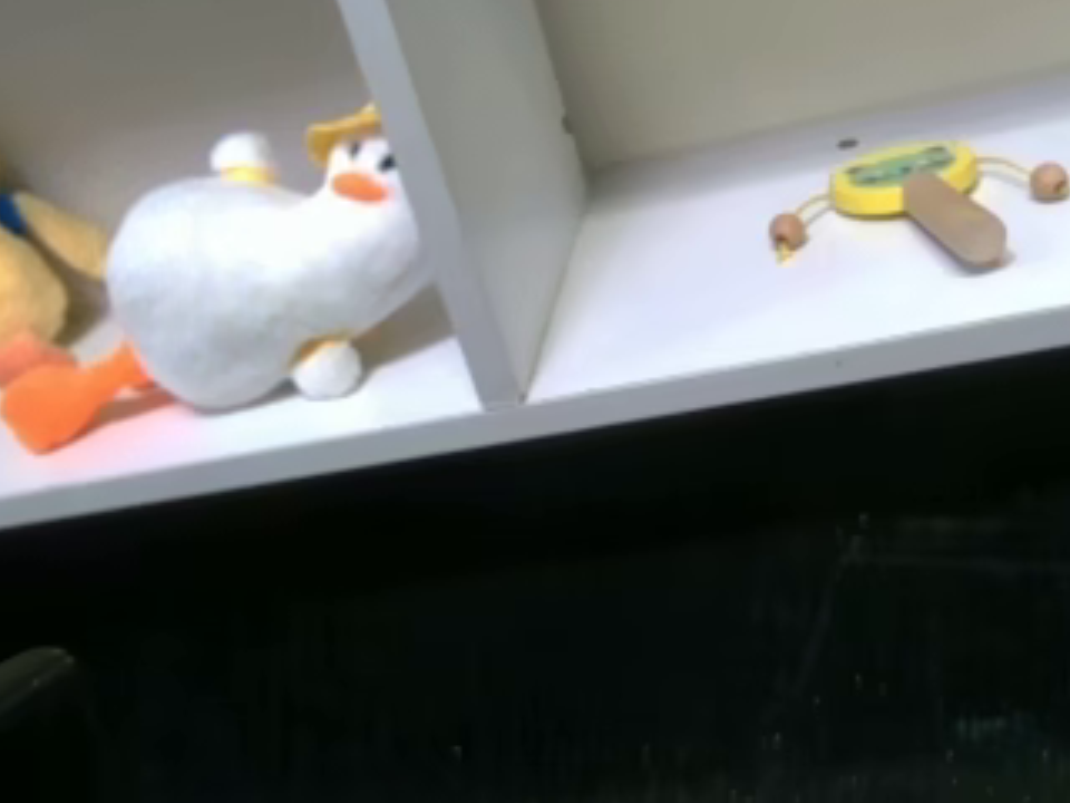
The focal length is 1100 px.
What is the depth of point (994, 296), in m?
0.301
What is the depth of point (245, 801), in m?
0.338
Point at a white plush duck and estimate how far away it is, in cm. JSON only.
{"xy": [262, 269], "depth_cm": 33.8}
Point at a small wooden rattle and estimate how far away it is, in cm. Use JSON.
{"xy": [907, 182], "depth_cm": 36.7}
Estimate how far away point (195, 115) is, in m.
0.448
